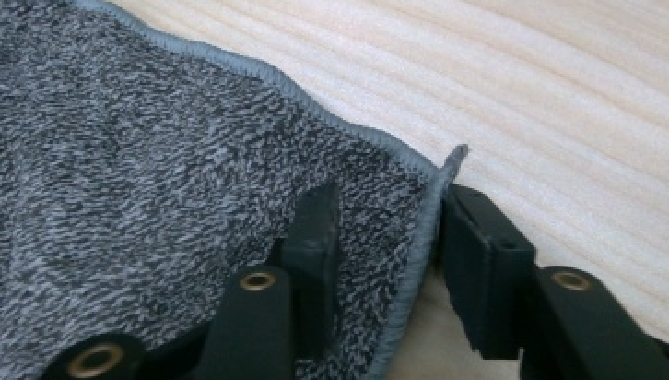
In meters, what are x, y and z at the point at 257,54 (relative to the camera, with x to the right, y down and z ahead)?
(-0.026, -0.045, 0.135)

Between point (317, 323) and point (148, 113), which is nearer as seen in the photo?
point (317, 323)

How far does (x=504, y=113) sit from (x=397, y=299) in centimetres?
6.9

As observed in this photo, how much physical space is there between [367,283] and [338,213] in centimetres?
1.7

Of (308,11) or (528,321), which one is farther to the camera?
(308,11)

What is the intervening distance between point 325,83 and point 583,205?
8.6 centimetres

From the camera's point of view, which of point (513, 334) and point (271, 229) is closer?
point (513, 334)

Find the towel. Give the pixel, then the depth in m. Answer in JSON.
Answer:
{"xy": [150, 170], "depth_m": 0.103}

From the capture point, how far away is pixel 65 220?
10.0 centimetres

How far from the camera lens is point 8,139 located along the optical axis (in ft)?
0.367

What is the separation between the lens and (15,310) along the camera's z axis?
94 mm

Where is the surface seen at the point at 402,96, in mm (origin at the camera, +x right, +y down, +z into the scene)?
(22, -29, 126)

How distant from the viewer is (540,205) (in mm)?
112

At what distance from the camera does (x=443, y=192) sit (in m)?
0.091

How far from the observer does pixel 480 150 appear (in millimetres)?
119

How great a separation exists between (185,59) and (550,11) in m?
0.118

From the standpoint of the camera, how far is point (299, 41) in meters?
0.135

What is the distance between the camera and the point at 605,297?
0.061m
